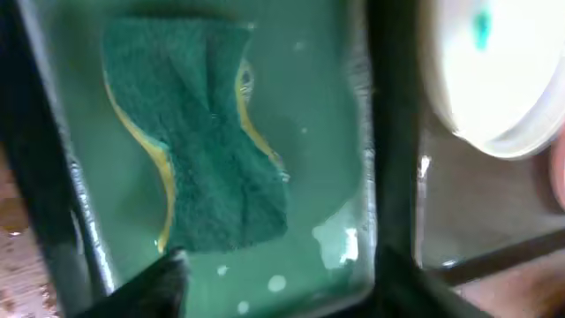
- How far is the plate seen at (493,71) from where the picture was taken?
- approx. 227 millimetres
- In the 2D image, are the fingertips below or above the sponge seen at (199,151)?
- below
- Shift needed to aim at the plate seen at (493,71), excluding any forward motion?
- right: 167 millimetres and up: 35 millimetres
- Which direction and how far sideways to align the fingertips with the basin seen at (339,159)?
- right: 37 millimetres
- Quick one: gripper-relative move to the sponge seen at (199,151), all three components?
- left: 43 millimetres, up: 12 millimetres and forward: 61 millimetres
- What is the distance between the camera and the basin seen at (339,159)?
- approx. 194 millimetres
